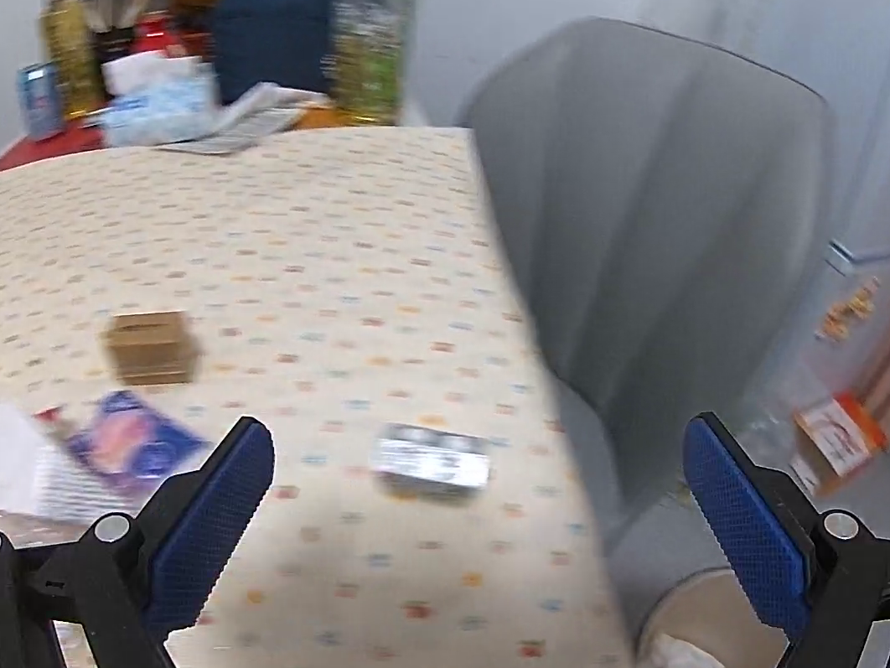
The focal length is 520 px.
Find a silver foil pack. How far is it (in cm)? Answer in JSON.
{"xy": [432, 460], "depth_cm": 19.9}
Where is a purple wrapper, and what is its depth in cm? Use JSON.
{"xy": [132, 439], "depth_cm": 19.1}
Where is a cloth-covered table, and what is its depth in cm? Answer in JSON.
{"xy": [325, 243], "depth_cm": 37.4}
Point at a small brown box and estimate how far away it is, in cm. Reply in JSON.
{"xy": [150, 347], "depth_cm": 23.0}
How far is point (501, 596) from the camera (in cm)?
17.9
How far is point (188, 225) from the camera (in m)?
0.377
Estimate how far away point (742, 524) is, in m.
0.077
